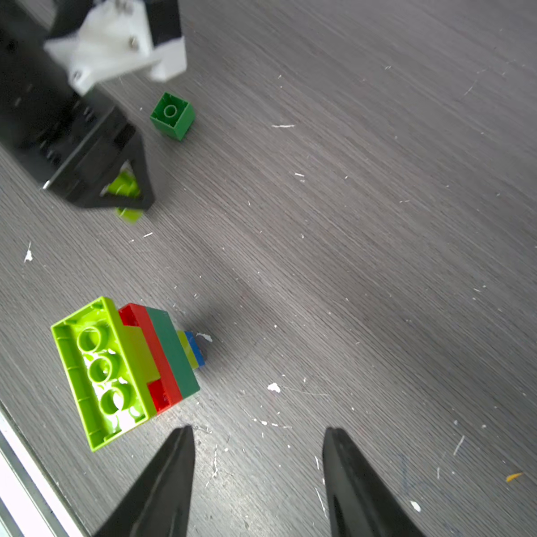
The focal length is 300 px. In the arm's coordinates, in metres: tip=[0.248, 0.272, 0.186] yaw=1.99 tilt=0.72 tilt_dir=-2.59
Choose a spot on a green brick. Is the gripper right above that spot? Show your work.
Green brick: pixel (171, 116)
Where the gripper would land: (288, 387)
Offset right in the image ≈ -0.113 m
Offset up in the image ≈ 0.241 m
Image right, in the arm's axes = (cos(yaw), sin(yaw)) = (cos(1.99), sin(1.99)) = (-0.407, 0.913)
Image up, in the arm's axes = (-sin(yaw), cos(yaw)) = (-0.913, -0.407)
Move = offset right · image right + offset up · image up = -0.113 · (-0.407, 0.913) + 0.241 · (-0.913, -0.407) = (-0.174, -0.201) m
New position = tip + move = (0.248, 0.272) + (-0.174, -0.201) = (0.074, 0.071) m
Length of the move = √((-0.174)² + (-0.201)²) = 0.266 m
Lined up (within 0.02 m)? 0.266 ≥ 0.02, so no
